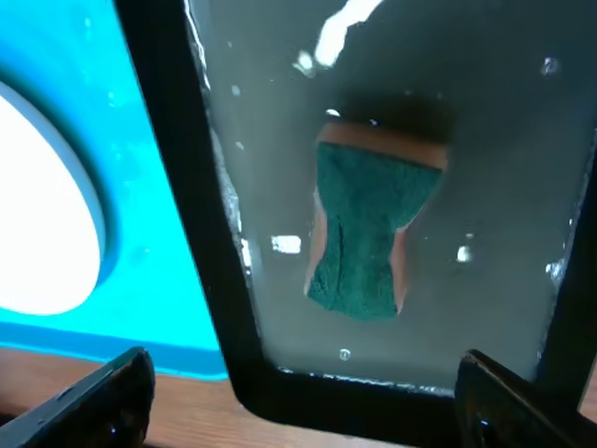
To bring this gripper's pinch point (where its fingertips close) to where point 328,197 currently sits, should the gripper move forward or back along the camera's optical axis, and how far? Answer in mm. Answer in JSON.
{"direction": "forward", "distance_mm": 91}

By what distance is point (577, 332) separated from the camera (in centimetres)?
19.1

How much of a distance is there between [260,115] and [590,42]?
13.9 centimetres

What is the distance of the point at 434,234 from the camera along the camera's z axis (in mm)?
209

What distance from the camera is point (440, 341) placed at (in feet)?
0.805

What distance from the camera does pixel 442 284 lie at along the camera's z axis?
0.223 m

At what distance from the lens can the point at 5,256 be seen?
1.023ft

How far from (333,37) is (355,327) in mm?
172

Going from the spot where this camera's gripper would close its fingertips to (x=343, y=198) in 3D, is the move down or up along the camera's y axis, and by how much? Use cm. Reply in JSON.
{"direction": "up", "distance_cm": 4.6}

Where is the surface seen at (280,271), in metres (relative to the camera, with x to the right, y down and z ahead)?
(-0.011, 0.030, 0.250)

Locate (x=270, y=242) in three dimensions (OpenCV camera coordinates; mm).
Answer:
(-17, 11, 240)

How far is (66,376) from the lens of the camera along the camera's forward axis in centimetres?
39.3

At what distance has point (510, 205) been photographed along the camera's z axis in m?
0.190

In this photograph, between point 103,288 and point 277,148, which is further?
point 103,288

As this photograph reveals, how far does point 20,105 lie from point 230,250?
0.145 meters

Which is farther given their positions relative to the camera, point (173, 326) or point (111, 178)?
point (173, 326)

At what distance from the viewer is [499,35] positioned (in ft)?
0.511

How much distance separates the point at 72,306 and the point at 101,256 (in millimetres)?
66

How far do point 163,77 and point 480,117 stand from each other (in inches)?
5.47

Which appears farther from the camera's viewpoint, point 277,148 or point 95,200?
point 95,200

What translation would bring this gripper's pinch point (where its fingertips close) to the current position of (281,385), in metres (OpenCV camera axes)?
(-0.013, 0.083, 0.199)

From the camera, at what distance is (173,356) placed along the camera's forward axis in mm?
322

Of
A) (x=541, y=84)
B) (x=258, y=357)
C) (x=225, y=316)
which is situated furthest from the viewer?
(x=258, y=357)

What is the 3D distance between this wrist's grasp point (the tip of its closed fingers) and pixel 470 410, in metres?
0.038

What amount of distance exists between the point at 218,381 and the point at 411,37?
0.937 feet

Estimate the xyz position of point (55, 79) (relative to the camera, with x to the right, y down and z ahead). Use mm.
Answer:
(-135, -81, 224)

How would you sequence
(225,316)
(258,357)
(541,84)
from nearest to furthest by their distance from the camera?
(541,84)
(225,316)
(258,357)
